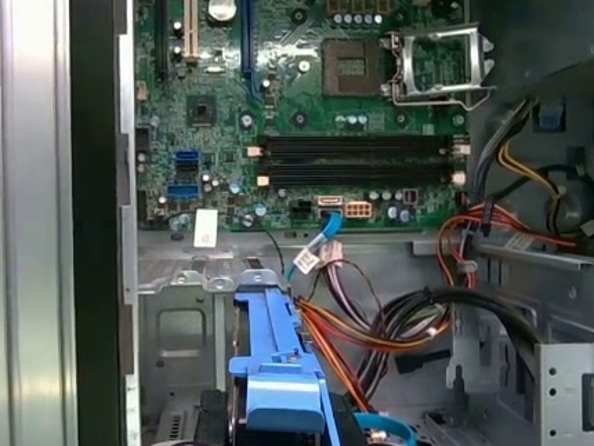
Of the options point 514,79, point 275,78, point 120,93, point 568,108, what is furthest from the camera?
point 568,108

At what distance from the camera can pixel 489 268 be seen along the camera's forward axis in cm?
39.1

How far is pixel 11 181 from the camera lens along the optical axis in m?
0.39

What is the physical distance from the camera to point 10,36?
1.254ft

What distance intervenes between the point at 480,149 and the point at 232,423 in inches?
13.78

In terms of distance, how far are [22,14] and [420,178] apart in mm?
319

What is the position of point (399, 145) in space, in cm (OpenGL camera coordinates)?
(7.4, 5.6, -40.3)

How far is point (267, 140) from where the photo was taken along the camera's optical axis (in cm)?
38.8

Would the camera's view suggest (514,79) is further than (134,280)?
Yes

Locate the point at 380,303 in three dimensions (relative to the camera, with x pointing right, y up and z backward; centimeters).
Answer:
(6.2, -6.0, -42.4)

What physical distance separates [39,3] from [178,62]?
0.12 meters

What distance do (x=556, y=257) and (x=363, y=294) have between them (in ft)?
0.48

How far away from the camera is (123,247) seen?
0.24m

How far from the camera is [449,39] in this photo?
411 mm

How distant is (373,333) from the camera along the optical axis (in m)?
0.38

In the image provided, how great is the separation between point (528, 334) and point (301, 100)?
0.21 meters

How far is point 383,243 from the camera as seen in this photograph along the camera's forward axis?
1.383ft

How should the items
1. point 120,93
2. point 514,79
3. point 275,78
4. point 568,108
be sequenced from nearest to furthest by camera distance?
point 120,93 → point 514,79 → point 275,78 → point 568,108

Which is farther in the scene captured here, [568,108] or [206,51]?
[568,108]

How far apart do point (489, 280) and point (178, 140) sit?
24.0 cm

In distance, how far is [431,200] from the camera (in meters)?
0.41

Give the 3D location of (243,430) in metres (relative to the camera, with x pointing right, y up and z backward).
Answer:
(-0.012, -0.046, -0.123)

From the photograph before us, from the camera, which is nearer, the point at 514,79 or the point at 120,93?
the point at 120,93
